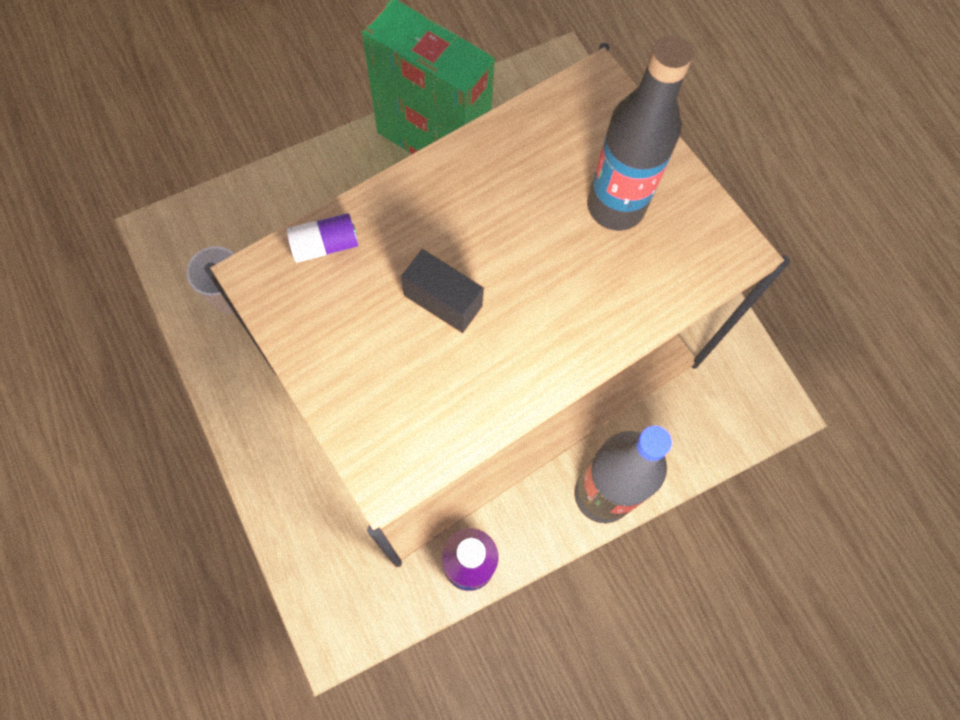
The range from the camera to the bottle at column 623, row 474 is 34.5 in.
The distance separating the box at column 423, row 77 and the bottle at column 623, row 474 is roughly 21.2 in.
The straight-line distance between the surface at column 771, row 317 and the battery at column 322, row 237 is 51.9 in.
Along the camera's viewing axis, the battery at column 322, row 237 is 31.3 in out.
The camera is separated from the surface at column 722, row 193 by 33.7 in.
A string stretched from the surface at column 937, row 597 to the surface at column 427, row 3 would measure 68.6 in.
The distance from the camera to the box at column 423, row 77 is 41.1 in.
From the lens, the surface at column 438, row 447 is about 30.2 in away.
